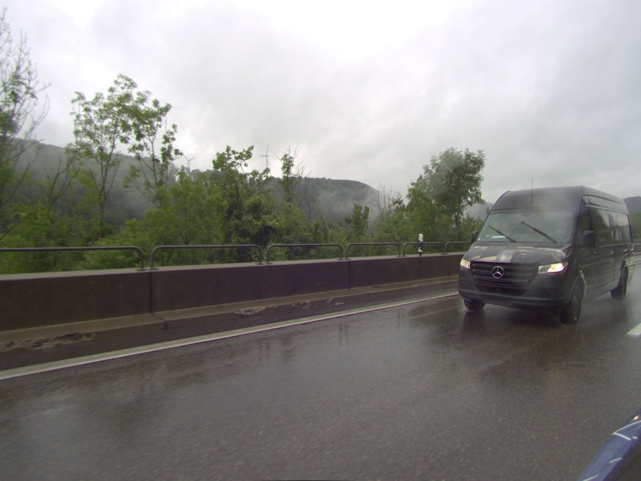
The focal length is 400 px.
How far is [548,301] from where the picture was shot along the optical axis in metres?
6.84

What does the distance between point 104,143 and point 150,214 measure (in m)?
7.53

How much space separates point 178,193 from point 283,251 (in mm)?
4238

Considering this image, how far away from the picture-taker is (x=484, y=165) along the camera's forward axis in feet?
75.7

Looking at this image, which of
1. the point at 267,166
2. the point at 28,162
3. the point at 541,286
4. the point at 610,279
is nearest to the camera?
the point at 541,286

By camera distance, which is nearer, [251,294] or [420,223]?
[251,294]

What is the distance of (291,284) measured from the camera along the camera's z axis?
8.78m

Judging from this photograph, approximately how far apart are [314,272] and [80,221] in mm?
11665

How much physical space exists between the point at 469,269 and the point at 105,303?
6.55 m

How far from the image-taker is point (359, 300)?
925cm

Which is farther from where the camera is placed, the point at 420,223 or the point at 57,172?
the point at 420,223

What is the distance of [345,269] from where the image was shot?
32.8 ft

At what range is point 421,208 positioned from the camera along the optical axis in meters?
25.8

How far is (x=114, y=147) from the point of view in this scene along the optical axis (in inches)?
729

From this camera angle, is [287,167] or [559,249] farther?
[287,167]

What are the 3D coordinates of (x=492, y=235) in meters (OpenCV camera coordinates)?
(3.63, -0.11, 8.58)

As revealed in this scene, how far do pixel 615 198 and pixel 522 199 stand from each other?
10.9ft

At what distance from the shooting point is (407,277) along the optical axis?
1184 cm

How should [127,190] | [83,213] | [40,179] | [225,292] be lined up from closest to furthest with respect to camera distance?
[225,292] < [40,179] < [83,213] < [127,190]

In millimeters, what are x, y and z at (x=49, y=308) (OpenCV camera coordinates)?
(-3965, 961, 5699)

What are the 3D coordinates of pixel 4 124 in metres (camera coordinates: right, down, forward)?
(-11.82, -4.15, 14.40)

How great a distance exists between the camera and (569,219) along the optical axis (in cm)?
849

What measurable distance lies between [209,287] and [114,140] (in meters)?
12.4
